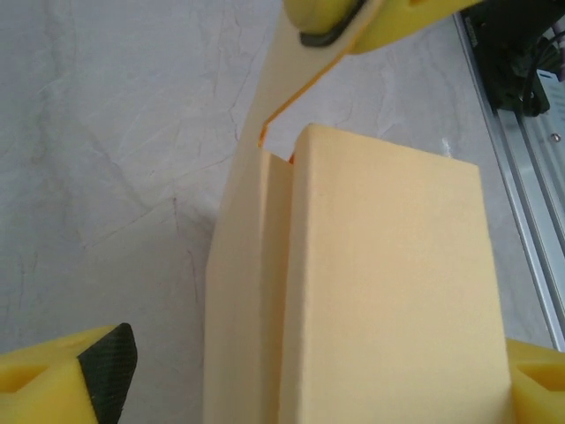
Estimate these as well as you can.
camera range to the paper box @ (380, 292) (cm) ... 6
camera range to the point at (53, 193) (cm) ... 20
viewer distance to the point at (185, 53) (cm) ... 27
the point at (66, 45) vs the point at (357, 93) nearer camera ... point at (66, 45)
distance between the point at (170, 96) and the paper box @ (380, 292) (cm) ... 23
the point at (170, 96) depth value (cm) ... 25
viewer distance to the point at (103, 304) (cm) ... 19
